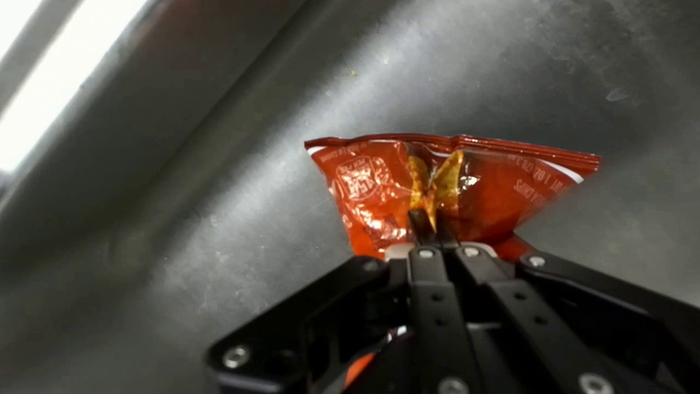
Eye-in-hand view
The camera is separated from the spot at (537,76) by 23.3 cm.
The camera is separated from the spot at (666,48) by 22.0 cm.
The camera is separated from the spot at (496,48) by 23.2 cm.
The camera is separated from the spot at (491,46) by 23.2 cm.
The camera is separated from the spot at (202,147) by 25.1 cm.
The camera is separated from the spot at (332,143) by 17.4 cm.
